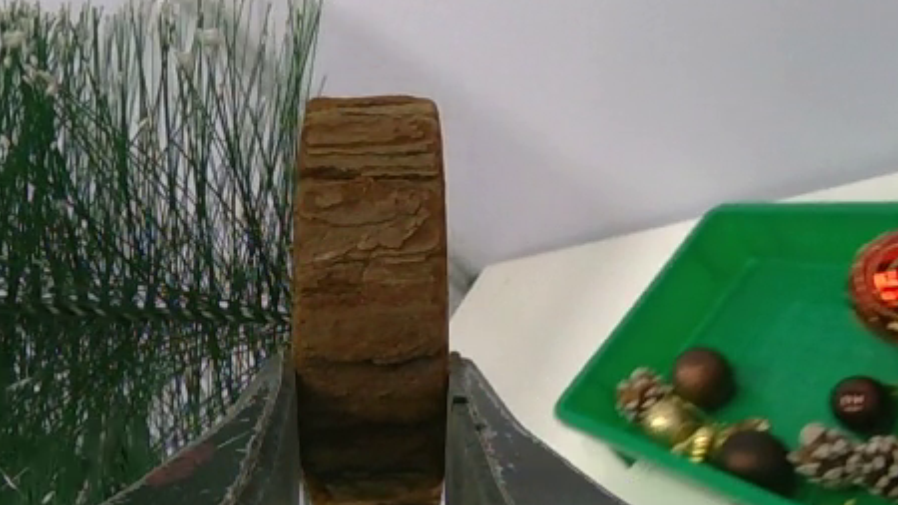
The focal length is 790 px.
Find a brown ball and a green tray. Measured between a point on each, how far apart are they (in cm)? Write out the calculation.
Brown ball: pixel (701, 374), depth: about 59.2 cm
Green tray: pixel (749, 288), depth: about 68.0 cm
Difference across the image: about 9.9 cm
Depth difference = 68.0 - 59.2 = 8.8 cm
Distance = sqrt(difference across the image^2 + depth difference^2) = sqrt(9.9^2 + 8.8^2) = 13.2 cm
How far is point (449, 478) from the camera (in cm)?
11.5
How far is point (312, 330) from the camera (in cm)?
13.1
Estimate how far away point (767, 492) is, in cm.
49.0
